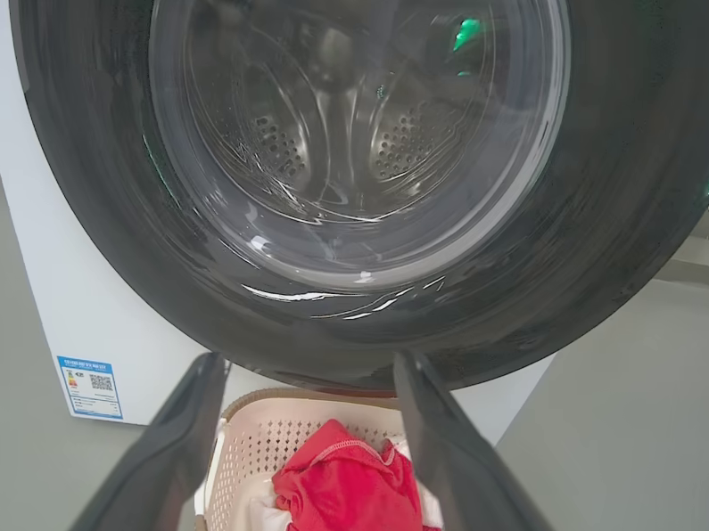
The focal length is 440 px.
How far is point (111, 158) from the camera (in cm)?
36.1
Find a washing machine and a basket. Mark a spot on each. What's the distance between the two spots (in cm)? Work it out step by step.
Washing machine: pixel (234, 148), depth ~ 41.5 cm
Basket: pixel (275, 417), depth ~ 55.1 cm
Difference across the image ~ 29.6 cm
Depth difference = 55.1 - 41.5 = 13.6 cm
Distance = sqrt(difference across the image**2 + depth difference**2) = sqrt(29.6**2 + 13.6**2) = 32.6 cm
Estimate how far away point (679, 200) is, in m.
0.279
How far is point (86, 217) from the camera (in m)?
0.384
